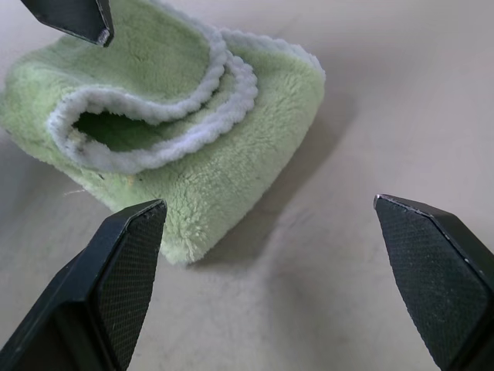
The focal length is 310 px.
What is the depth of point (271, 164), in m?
0.138
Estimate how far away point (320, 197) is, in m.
0.139
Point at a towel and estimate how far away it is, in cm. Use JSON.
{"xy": [189, 114], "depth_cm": 14.2}
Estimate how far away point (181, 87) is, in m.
0.151
